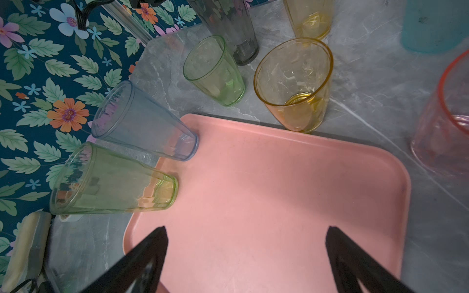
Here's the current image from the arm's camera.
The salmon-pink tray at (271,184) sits twenty-three centimetres from the camera.
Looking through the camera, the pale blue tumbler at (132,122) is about twenty-one centimetres away.
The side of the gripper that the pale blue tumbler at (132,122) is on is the left.
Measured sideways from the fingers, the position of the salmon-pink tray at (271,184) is four centimetres right.
